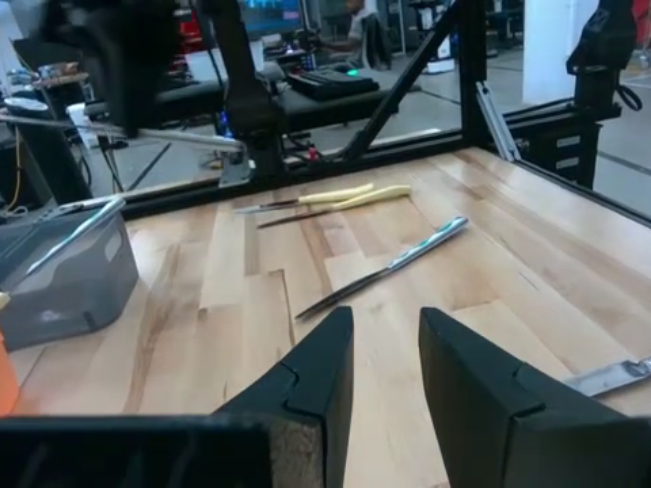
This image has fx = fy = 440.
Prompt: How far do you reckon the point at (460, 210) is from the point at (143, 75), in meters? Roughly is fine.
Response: 0.38 meters

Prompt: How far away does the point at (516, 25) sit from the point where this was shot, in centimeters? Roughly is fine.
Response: 499 centimeters

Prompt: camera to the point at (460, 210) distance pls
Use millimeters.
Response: 537 millimeters

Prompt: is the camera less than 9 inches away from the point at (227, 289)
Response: No

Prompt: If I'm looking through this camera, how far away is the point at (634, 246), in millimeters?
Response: 398 millimeters

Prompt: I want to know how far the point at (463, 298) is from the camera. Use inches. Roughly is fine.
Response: 15 inches

